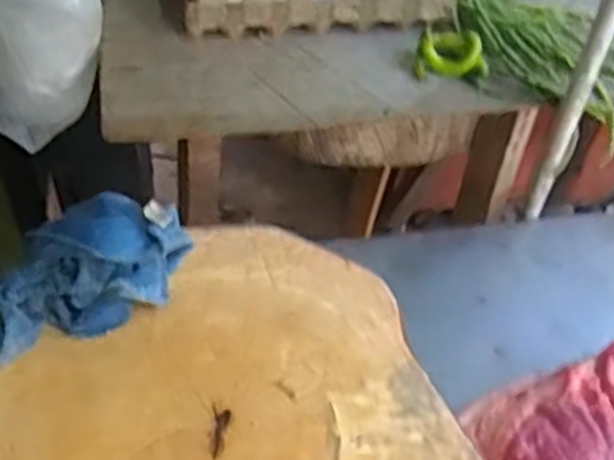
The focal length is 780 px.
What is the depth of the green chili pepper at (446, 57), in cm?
84.6
